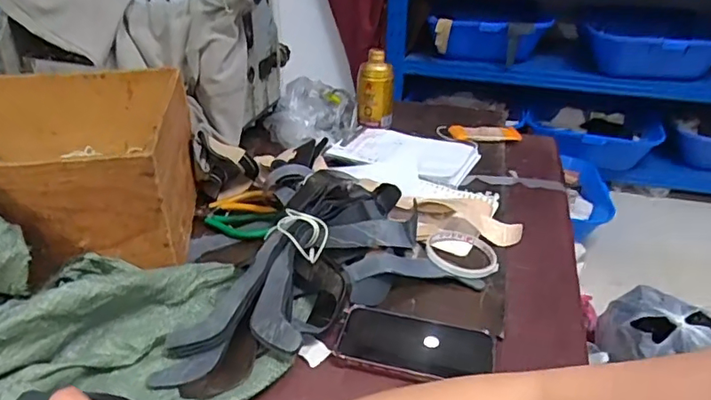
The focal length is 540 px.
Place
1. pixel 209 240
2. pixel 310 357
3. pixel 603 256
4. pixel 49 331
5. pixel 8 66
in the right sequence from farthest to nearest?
pixel 603 256 > pixel 8 66 > pixel 209 240 > pixel 310 357 > pixel 49 331

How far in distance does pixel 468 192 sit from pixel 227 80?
1.208 feet

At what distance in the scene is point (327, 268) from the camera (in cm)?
56.7

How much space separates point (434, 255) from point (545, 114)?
1.929 metres

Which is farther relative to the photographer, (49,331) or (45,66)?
(45,66)

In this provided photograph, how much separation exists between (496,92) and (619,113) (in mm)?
568

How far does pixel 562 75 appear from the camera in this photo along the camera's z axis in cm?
203.7

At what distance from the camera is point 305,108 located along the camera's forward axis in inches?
36.09

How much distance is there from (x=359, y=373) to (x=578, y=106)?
2.253 metres

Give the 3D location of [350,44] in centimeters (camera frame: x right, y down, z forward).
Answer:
(-2.1, -66.4, 231.4)

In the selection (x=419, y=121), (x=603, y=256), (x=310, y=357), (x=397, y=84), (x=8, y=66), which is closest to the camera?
(x=310, y=357)

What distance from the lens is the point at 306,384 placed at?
49.2cm

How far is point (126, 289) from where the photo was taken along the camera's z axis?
1.650 ft

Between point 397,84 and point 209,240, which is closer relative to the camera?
point 209,240

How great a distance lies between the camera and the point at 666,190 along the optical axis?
217.1 cm

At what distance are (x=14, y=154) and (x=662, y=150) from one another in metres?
2.170

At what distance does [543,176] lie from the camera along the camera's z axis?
86.0 centimetres

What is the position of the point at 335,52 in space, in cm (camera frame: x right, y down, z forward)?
(-8.7, -64.2, 235.7)

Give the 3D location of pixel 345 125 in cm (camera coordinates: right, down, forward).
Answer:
(-1.9, -13.5, 99.0)

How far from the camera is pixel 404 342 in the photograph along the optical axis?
544 mm

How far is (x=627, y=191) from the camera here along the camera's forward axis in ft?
7.247

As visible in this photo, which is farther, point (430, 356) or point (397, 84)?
point (397, 84)

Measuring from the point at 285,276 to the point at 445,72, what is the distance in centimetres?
186.0
